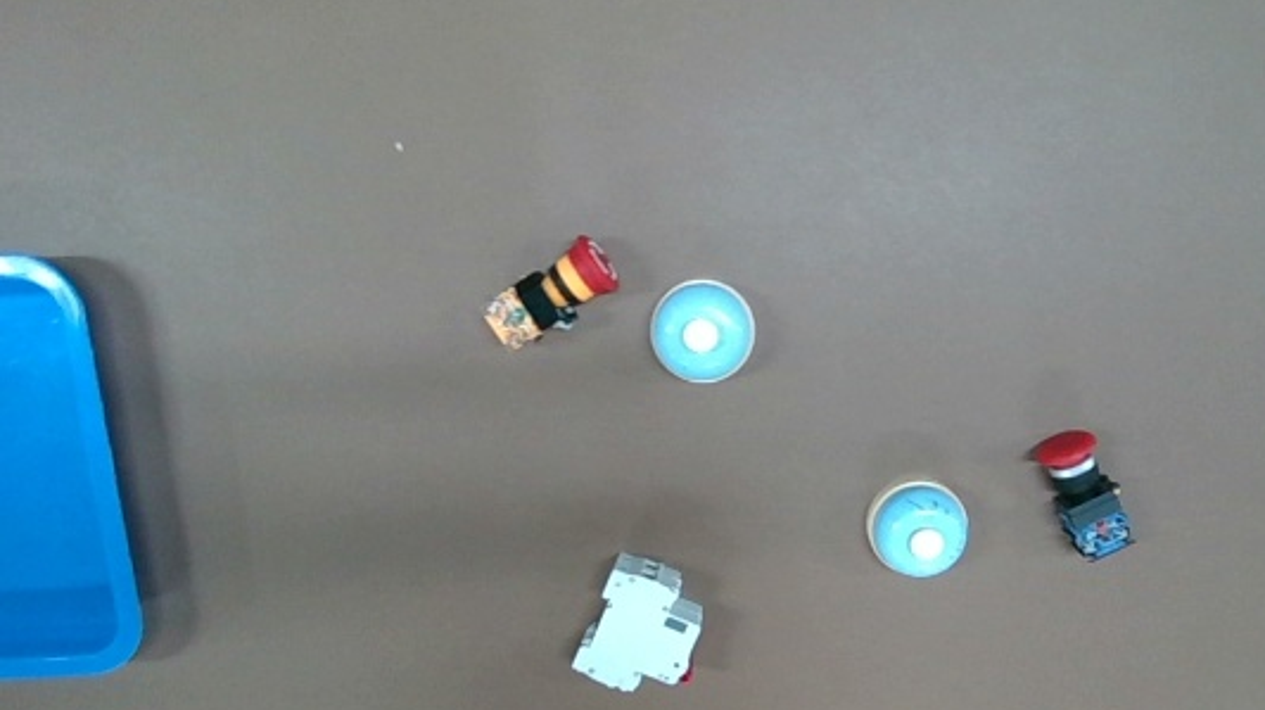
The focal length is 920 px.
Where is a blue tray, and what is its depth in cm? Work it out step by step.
Pixel: (72, 611)
Endpoints: (71, 288), (71, 673)
Apparent size = 673 − 288 = 385 px
Actual size ≈ 24.3 cm
Distance = focal length × actual size / apparent size = 920 × 24.3 / 385 = 58.1 cm
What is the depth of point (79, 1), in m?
0.53
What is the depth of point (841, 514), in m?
0.60
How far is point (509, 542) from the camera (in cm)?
60.3
